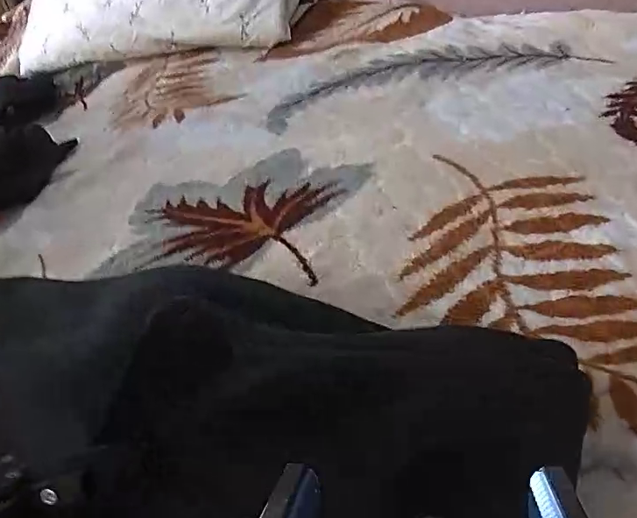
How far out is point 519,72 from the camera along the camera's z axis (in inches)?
14.14

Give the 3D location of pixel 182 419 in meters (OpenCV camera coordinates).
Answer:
(-0.050, 0.055, 0.181)

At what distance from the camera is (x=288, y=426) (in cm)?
17.0

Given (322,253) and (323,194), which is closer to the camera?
(322,253)

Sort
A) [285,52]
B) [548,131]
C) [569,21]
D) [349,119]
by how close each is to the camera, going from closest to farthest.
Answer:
1. [548,131]
2. [349,119]
3. [569,21]
4. [285,52]

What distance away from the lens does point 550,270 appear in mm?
223

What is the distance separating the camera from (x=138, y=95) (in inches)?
19.57

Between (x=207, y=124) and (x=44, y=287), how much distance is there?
0.617ft

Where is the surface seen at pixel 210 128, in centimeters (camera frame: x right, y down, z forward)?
(-8.4, -10.0, 39.9)

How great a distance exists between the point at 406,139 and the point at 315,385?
0.640 feet

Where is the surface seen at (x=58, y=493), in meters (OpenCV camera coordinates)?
(-0.094, 0.075, 0.159)

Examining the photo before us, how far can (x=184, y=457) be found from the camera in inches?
6.88

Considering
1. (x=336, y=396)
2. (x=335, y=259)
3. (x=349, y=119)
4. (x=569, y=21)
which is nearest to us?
(x=336, y=396)

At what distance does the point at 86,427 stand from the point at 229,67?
1.257 ft

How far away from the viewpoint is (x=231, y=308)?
0.21m

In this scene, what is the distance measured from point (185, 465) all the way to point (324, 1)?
46.5 centimetres

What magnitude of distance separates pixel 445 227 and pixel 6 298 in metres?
0.24

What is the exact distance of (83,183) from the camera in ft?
1.30

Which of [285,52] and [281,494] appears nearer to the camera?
[281,494]

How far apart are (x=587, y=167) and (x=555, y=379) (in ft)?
0.52

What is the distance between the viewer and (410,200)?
0.28m

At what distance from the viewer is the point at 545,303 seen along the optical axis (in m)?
0.21

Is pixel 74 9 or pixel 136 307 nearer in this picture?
pixel 136 307
